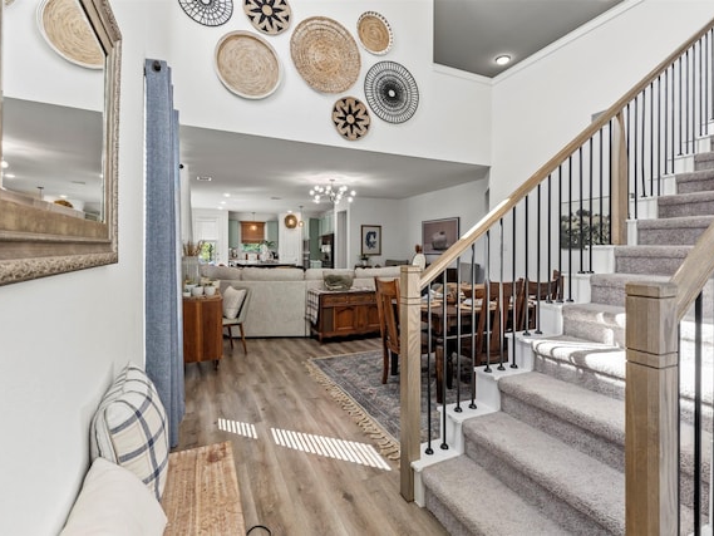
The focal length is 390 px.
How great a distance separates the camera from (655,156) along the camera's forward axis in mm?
3731

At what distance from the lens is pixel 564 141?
15.0 feet

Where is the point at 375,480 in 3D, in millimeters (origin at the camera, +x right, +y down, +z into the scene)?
(107, 1194, 2182)

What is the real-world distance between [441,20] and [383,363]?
4487 mm

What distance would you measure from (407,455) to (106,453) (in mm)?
1367

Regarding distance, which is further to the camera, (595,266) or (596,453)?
(595,266)

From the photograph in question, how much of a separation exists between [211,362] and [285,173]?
10.1ft

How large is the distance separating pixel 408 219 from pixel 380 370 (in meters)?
5.39

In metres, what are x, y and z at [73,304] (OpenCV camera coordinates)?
(-0.77, 0.10, 1.07)

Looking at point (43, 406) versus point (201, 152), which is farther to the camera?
point (201, 152)

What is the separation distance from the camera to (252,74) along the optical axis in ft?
13.0

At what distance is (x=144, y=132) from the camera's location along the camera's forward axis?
2323mm

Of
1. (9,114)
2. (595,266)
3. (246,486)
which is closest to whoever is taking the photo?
(9,114)

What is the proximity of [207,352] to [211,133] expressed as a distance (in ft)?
7.25

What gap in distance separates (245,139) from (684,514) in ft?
14.2

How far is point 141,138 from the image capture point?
2.20m

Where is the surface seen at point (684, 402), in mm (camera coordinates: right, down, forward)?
(1325, 543, 1536)

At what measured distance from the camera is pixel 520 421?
6.58 feet

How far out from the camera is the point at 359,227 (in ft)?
28.5

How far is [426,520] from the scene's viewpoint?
6.08 ft

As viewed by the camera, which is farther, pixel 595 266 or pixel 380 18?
pixel 380 18

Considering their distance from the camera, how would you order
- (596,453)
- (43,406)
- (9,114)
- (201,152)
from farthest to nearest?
(201,152), (596,453), (43,406), (9,114)

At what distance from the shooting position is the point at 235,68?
3.89m
